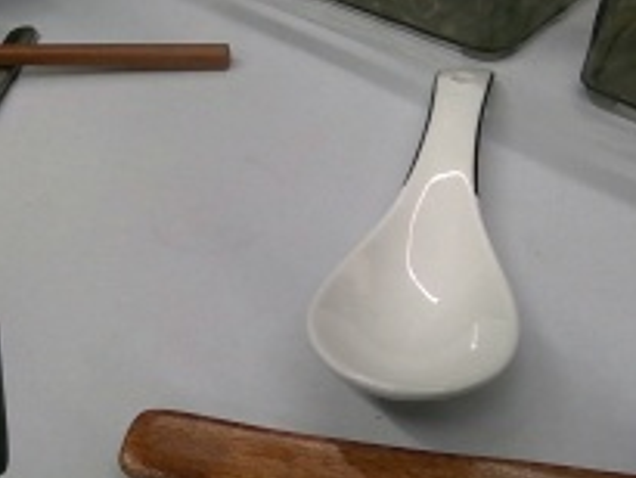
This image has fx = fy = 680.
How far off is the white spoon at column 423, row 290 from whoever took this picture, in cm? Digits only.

15.0

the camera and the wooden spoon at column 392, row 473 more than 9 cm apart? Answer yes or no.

Yes.

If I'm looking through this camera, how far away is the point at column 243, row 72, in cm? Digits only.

23.7

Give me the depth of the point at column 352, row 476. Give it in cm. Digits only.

12.7

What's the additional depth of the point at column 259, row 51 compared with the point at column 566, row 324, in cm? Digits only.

9.1

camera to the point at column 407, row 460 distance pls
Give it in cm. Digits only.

12.8

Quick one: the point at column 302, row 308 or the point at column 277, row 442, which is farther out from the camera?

point at column 302, row 308

